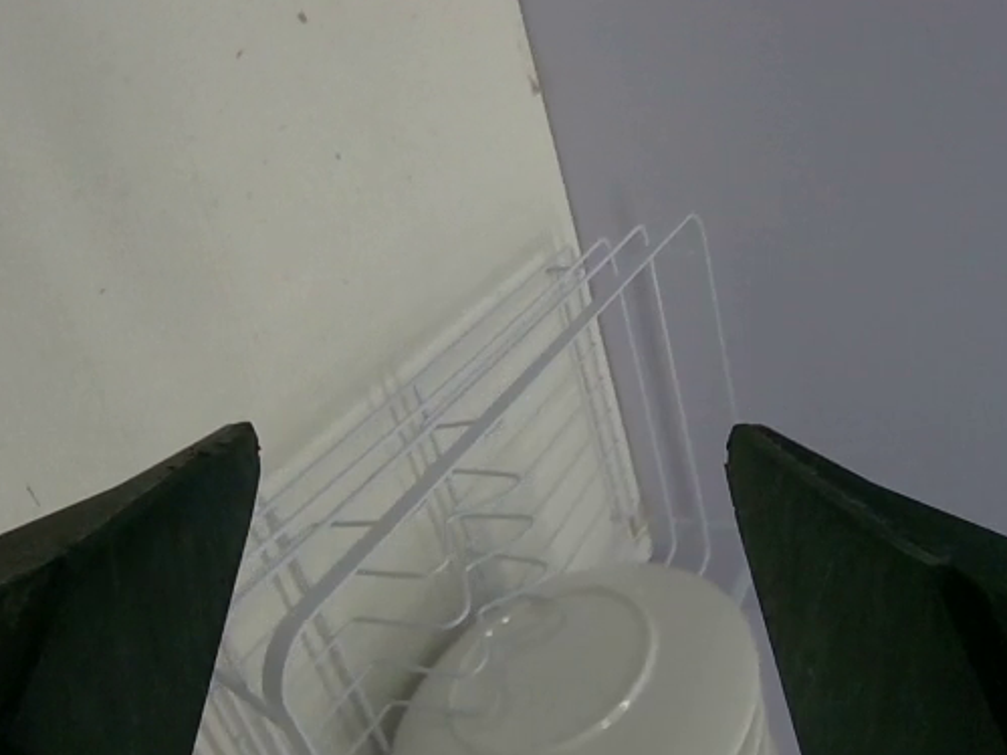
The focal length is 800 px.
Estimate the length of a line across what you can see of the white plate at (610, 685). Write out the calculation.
Actual size ~ 17.6 cm
Edge pixels: (424, 681), (757, 681)
Size in the image = 757 - 424 = 333 px
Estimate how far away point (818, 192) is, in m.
0.52
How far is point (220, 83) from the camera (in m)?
0.36
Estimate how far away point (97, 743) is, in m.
0.09
